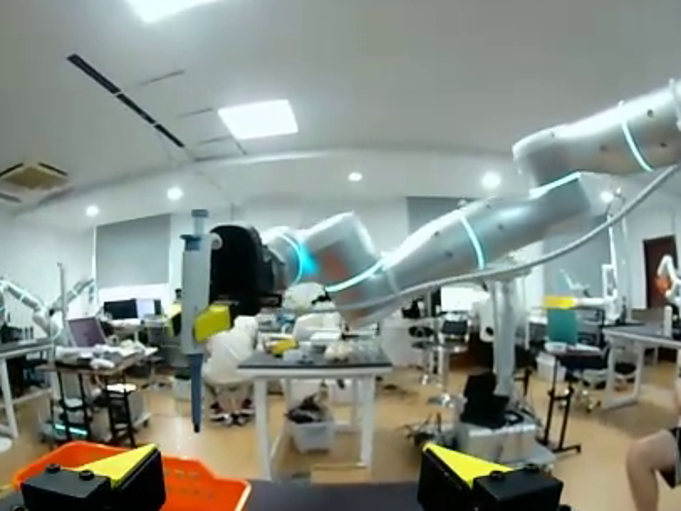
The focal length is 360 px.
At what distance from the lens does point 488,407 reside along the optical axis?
1801 mm

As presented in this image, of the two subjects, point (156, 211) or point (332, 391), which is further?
point (156, 211)

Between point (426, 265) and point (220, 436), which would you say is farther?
point (220, 436)

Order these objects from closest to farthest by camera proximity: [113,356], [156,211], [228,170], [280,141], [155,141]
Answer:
1. [113,356]
2. [155,141]
3. [280,141]
4. [228,170]
5. [156,211]

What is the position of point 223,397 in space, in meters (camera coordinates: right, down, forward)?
(-0.992, 1.215, 2.765)

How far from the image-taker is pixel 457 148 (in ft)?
12.292

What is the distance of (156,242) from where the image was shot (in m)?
5.287

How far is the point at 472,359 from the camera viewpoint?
4570 millimetres

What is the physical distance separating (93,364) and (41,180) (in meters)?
3.085

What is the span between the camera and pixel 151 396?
10.782ft

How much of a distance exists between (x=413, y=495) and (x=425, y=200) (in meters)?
5.273

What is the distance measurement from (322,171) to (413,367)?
294.6cm

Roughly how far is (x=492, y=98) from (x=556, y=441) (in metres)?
2.700

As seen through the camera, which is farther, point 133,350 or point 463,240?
point 133,350

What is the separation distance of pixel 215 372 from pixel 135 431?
86.9 cm

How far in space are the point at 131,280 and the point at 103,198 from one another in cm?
173.7

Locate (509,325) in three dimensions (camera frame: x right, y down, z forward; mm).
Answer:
(1110, 408, 2113)

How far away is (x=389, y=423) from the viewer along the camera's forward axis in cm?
271.0

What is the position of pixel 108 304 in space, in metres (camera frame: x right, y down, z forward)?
(-3.784, 0.672, 4.917)

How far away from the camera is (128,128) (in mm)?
2627

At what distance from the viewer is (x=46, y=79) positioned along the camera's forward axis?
5.220ft

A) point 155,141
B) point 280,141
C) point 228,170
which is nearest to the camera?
point 155,141

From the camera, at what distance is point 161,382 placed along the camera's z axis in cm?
386.8
